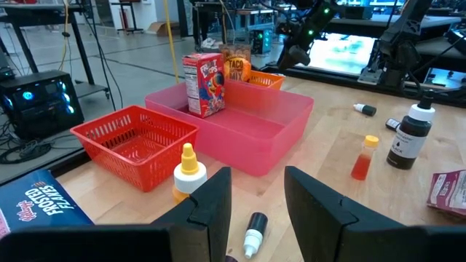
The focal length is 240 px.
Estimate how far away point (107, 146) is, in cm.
37.4
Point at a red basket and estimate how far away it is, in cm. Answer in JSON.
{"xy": [133, 139], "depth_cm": 40.7}
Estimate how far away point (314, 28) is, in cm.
59.0
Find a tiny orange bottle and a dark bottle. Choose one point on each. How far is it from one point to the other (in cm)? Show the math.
Tiny orange bottle: at (190, 173), depth ≈ 18.9 cm
Dark bottle: at (413, 129), depth ≈ 32.4 cm
Offset across the image ≈ 28.6 cm
Depth offset = 32.4 − 18.9 = 13.5 cm
Straight-line distance = √(offset across the image² + depth offset²) = √(28.6² + 13.5²) = 31.6 cm
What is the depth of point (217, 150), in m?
0.36
